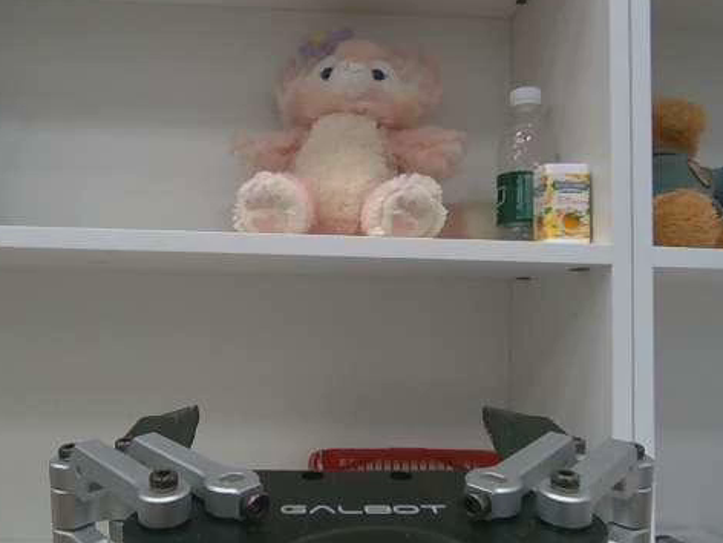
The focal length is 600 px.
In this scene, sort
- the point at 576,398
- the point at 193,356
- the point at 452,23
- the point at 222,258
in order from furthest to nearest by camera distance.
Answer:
the point at 452,23 → the point at 193,356 → the point at 576,398 → the point at 222,258

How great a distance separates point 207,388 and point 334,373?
15.8cm

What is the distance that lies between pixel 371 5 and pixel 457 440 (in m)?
0.56

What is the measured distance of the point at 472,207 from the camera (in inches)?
28.49

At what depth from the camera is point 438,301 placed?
772 mm

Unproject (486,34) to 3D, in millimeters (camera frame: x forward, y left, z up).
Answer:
(802, -162, 310)

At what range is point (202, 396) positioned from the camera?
0.72 metres

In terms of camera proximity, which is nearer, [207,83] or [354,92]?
[354,92]

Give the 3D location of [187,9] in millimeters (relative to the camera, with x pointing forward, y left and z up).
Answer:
(753, 222, 334)

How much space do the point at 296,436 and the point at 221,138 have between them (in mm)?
384

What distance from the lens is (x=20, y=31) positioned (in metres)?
0.72

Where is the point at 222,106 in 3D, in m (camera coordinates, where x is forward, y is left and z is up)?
(0.751, 0.176, 0.209)

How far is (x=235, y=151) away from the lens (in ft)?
2.14

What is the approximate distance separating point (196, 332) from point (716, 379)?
675 mm

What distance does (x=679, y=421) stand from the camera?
80.7 cm

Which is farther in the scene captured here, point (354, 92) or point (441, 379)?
point (441, 379)

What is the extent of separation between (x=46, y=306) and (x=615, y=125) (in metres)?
0.65

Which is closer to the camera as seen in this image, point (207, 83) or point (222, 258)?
point (222, 258)

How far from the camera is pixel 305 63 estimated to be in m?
0.70

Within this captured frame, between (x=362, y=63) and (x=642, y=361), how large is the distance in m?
0.41

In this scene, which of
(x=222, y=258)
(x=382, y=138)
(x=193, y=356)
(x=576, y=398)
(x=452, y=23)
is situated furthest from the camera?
(x=452, y=23)

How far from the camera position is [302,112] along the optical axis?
674 millimetres

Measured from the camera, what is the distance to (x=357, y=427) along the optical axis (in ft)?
2.45
